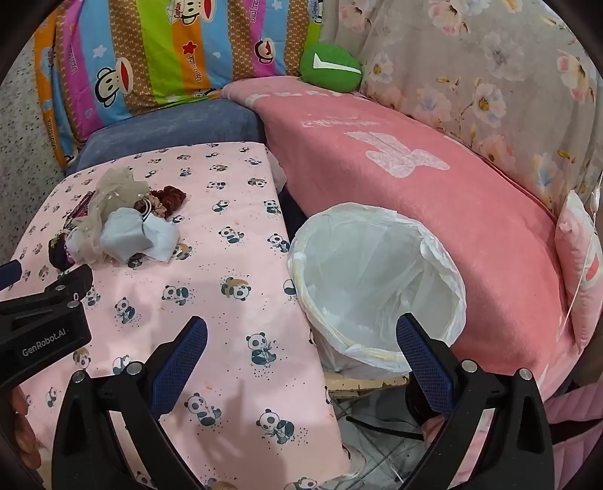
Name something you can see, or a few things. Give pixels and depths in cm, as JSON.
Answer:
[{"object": "lined trash bin", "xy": [377, 279], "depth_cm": 45.5}]

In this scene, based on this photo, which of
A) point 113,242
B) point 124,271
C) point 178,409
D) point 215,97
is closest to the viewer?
point 178,409

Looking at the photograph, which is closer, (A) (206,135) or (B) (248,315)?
(B) (248,315)

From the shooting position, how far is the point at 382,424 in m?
0.739

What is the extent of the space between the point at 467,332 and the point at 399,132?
2.062 ft

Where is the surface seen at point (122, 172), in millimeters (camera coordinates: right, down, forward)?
(-276, -124, 262)

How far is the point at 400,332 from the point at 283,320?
0.164 meters

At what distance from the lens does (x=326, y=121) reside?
589 millimetres

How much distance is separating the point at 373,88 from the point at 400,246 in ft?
3.499

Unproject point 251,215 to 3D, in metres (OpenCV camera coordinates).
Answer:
(-0.080, -0.059, 0.354)

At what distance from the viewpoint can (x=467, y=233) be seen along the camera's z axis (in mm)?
348

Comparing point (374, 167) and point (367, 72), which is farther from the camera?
point (367, 72)

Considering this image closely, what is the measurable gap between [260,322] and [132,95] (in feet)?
3.615

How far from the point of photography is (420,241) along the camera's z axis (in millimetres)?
351

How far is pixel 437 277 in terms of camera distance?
32.0 centimetres

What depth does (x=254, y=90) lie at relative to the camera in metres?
0.813

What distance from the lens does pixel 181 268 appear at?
0.894 ft

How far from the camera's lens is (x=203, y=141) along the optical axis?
696 millimetres
